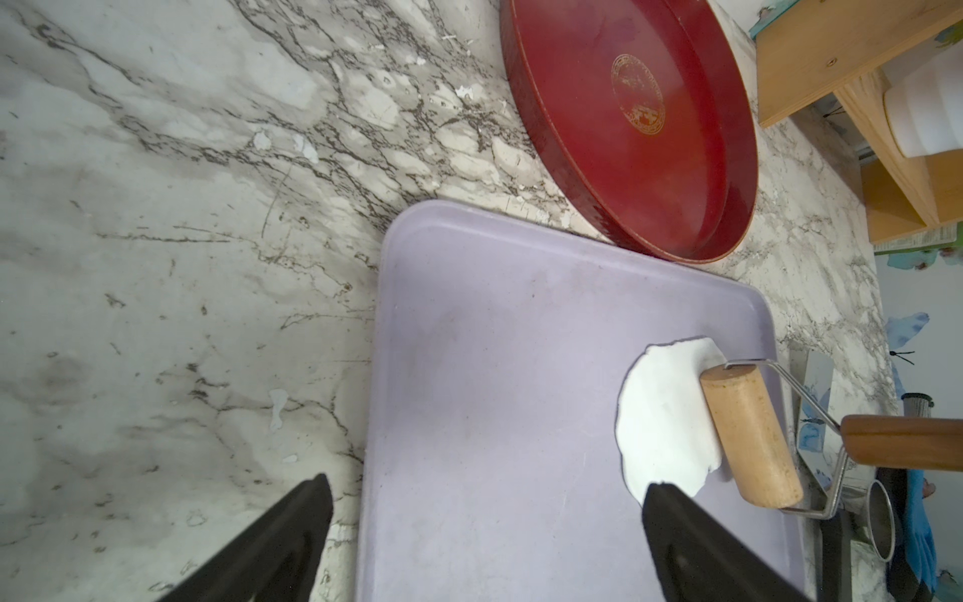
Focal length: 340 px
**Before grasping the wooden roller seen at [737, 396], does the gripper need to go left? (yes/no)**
No.

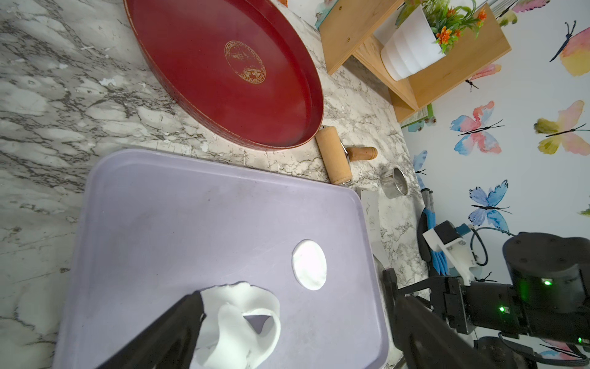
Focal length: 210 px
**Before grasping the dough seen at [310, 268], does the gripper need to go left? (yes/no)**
No.

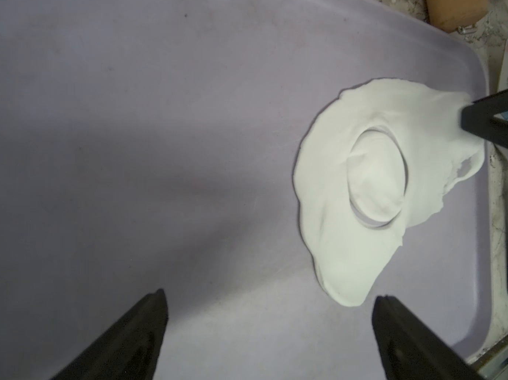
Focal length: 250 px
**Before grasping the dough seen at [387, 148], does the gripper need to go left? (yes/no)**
No.

